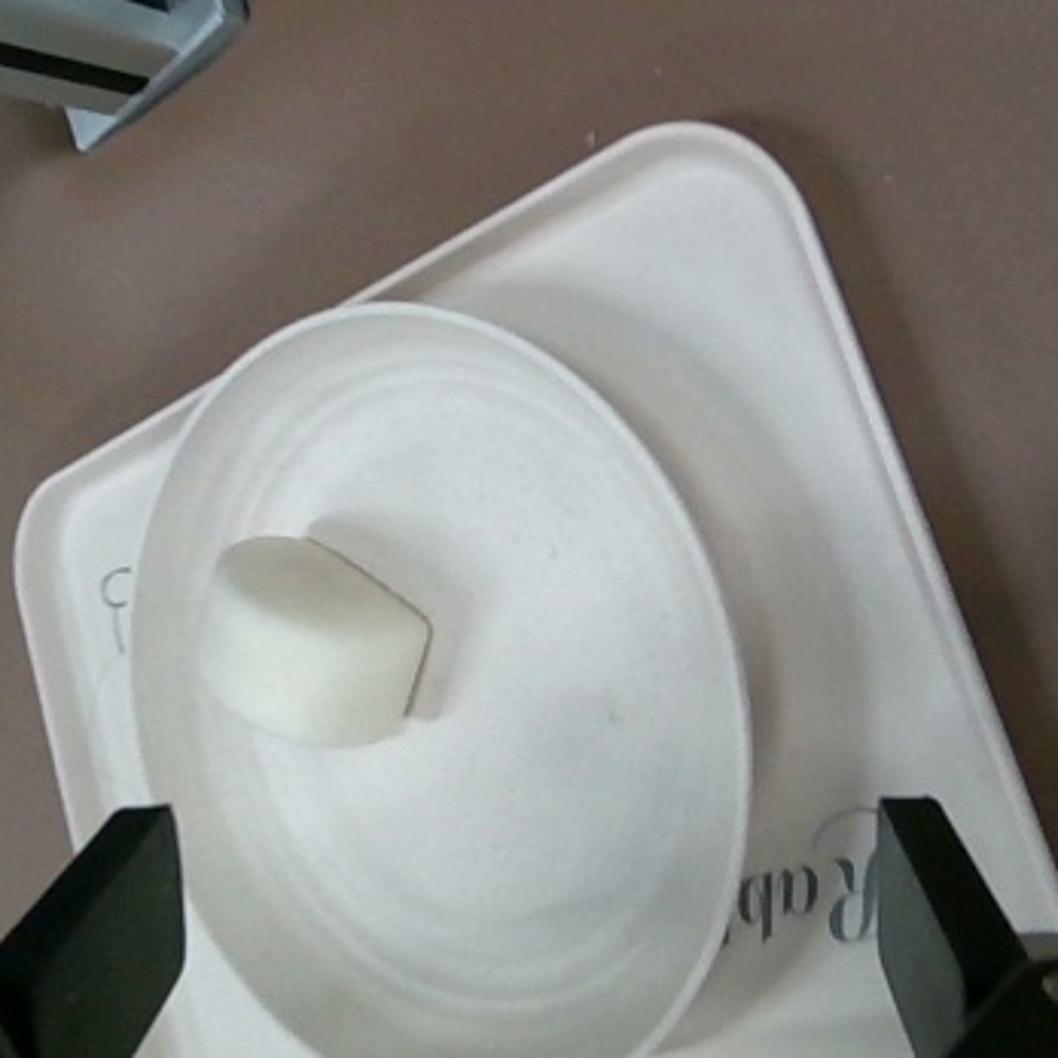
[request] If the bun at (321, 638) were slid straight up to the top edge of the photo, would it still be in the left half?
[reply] yes
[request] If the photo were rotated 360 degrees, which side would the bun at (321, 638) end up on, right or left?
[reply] left
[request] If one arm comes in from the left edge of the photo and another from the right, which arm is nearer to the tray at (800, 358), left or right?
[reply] right
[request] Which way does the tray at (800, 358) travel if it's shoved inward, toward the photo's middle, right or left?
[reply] left
